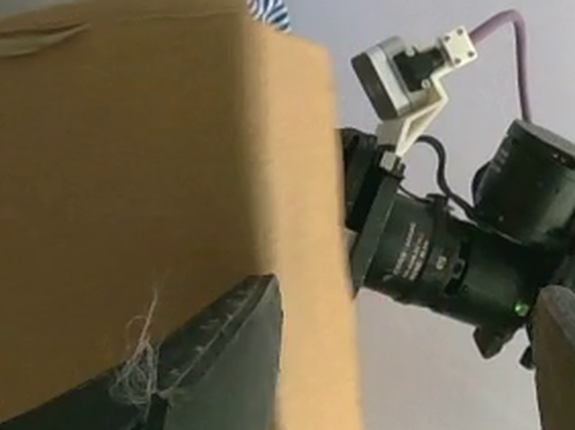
Point 23,164 is at a depth of 19.4 centimetres.
Of point 251,320 and point 153,424, the one in front from the camera's view is point 153,424.
From the camera's viewpoint, the closer of point 141,392 and point 474,323 is point 141,392.
Measured from the camera, point 78,412 is 9.0 centimetres away.
